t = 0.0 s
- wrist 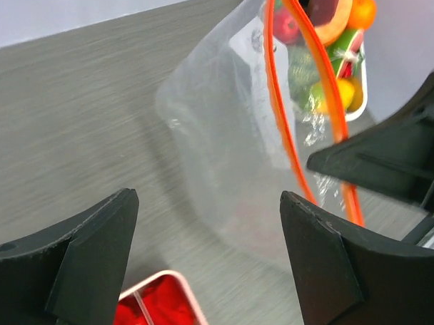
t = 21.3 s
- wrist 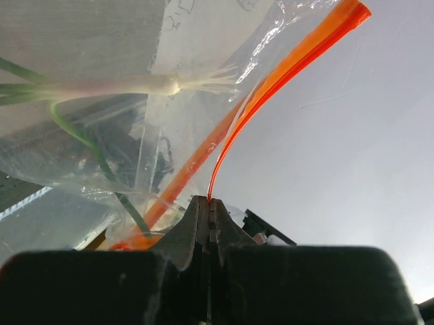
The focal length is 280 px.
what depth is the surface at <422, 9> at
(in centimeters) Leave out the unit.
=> 53.3
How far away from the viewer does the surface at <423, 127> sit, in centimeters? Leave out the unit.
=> 62.3
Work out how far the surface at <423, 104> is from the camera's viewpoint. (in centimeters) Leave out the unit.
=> 60.3
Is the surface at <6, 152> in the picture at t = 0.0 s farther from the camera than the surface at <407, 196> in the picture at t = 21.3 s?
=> No
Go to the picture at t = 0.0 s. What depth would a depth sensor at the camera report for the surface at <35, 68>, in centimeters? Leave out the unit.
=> 48.8
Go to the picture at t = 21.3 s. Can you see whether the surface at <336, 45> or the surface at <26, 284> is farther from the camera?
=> surface at <336, 45>
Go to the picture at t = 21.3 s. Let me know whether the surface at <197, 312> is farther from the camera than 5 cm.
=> Yes
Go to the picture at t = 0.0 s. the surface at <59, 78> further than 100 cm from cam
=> No
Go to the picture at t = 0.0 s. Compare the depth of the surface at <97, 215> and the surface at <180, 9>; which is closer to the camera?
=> surface at <97, 215>
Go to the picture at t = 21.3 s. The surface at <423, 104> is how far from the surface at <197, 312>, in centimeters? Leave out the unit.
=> 72.0
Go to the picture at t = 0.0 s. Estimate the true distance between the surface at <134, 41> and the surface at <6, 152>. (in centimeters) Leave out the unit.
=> 30.8
